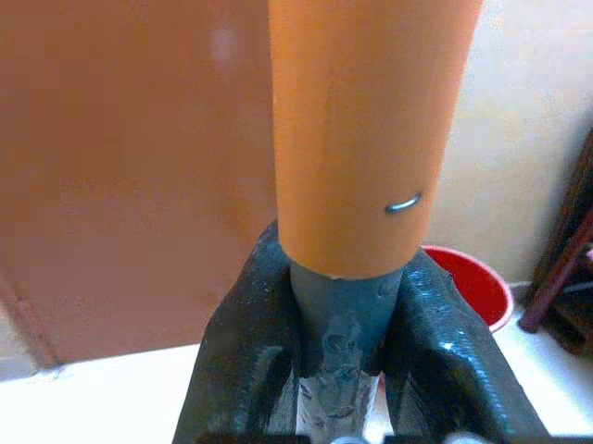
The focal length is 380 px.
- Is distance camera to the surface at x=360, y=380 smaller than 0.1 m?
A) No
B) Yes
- B) Yes
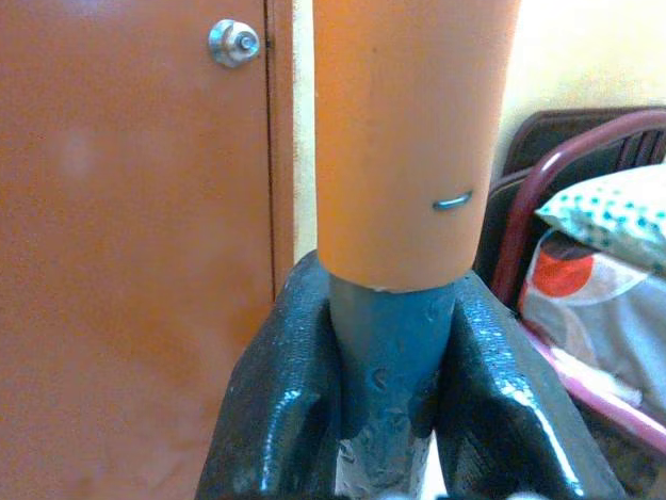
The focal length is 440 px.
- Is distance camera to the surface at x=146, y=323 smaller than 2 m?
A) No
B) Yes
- B) Yes
